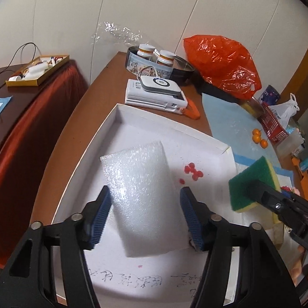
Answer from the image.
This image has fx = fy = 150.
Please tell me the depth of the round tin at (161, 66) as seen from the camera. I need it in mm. 385 millimeters
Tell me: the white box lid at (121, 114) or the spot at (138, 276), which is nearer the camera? the spot at (138, 276)
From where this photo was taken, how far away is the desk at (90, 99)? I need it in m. 0.289 meters
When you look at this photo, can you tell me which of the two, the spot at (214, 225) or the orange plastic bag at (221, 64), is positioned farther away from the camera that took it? the orange plastic bag at (221, 64)
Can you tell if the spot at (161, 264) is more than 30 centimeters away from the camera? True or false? false
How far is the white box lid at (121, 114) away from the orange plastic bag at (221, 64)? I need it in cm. 39.7 centimeters
